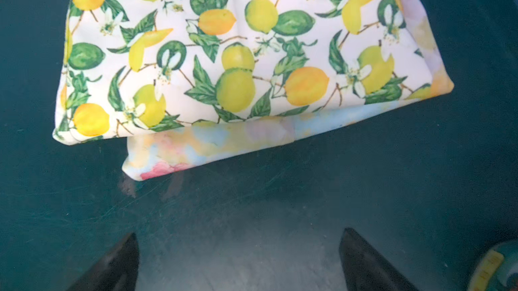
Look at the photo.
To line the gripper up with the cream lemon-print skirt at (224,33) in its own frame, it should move 10 millimeters left and 72 millimeters up.
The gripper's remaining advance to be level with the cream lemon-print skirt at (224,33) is 83 millimeters.
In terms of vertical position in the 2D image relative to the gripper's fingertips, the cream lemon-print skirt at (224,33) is further up.
